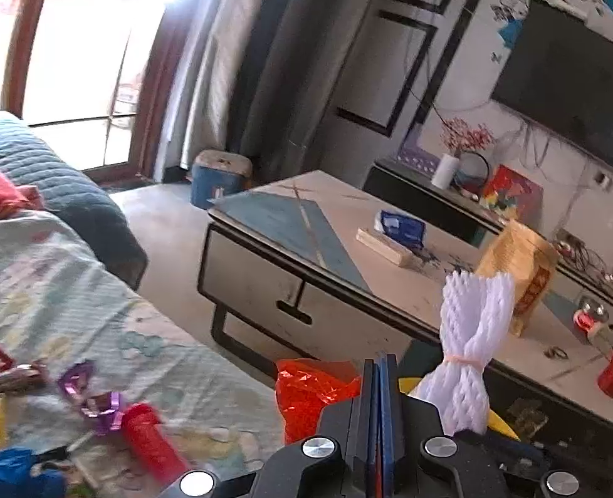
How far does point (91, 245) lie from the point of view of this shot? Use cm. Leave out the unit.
73.8

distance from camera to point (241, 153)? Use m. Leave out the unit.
2.261

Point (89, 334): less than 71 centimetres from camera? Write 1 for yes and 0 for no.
1

